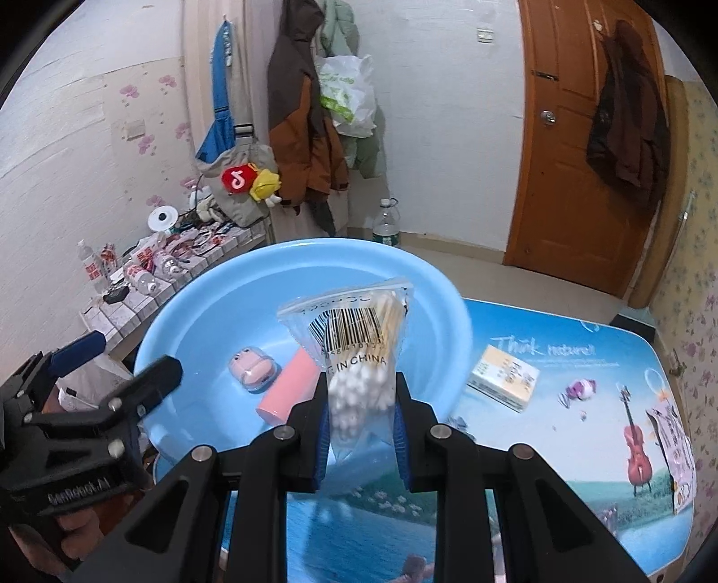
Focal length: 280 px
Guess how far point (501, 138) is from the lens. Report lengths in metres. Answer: 1.060 m
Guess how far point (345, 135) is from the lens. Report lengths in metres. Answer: 0.985 m
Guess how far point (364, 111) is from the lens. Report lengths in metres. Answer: 0.881 m
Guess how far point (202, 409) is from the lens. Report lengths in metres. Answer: 0.197 m
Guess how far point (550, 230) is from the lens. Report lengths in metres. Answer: 1.216 m
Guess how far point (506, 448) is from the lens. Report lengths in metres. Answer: 0.188 m
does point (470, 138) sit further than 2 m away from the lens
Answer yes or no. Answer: no
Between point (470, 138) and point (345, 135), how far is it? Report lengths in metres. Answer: 0.662 m
